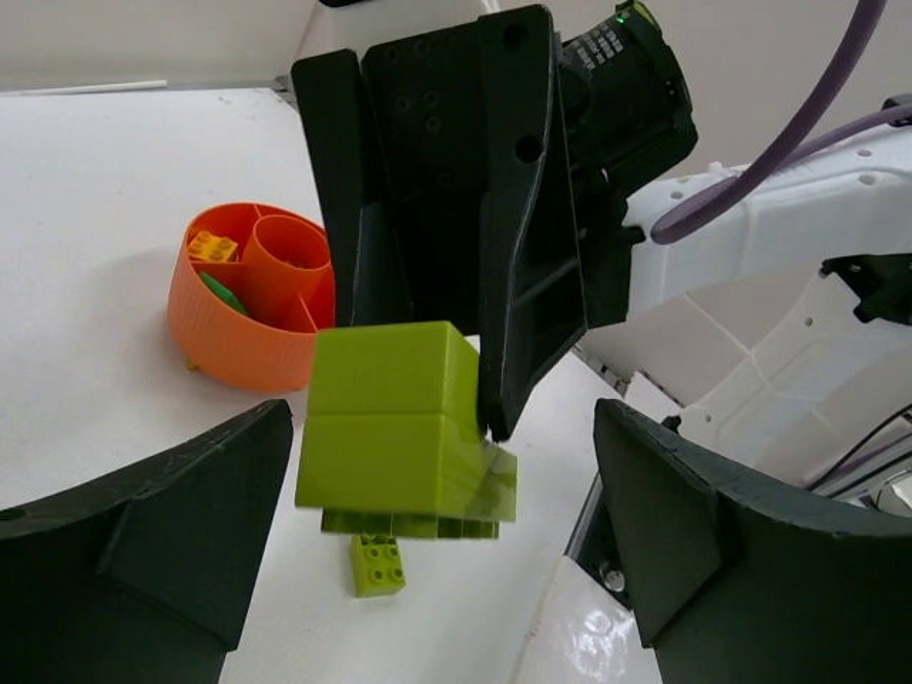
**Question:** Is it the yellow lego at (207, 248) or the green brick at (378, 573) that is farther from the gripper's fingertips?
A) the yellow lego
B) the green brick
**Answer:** A) the yellow lego

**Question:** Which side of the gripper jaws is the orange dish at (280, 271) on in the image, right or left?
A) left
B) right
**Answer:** A) left

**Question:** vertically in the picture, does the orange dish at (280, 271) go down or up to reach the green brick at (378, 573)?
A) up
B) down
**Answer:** B) down

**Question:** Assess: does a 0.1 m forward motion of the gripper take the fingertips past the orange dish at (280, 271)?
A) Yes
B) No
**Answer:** B) No

